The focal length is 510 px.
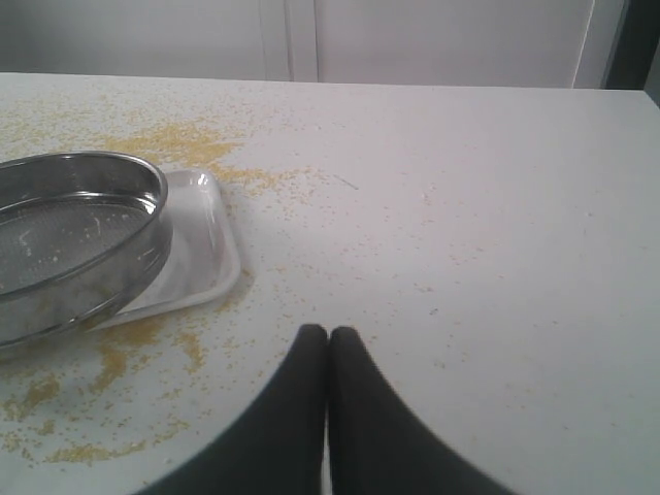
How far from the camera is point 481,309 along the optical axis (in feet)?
1.16

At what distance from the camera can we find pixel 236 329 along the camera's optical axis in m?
0.34

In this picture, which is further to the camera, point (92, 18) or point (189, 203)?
point (92, 18)

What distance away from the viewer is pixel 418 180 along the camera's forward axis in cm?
49.2

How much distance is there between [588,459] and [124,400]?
0.26m

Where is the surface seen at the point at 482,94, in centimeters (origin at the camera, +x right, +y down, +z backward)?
(19.5, -16.9, -65.1)

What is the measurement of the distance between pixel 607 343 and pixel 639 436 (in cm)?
6.4

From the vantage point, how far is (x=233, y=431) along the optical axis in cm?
7.3

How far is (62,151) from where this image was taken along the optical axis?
1.859 ft

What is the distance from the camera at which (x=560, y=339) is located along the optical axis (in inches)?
12.94

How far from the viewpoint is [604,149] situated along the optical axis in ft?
1.72

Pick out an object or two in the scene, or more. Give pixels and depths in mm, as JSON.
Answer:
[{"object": "tray", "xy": [206, 242], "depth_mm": 421}, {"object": "sieve", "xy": [72, 232], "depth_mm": 430}]

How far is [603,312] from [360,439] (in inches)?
12.93

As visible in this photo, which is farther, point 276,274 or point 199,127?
point 199,127

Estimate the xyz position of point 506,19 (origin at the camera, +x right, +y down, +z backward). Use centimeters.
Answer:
(34.5, -40.2, -99.3)

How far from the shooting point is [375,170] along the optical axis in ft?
1.68

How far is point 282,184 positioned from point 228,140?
0.12 metres

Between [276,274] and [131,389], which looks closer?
[131,389]
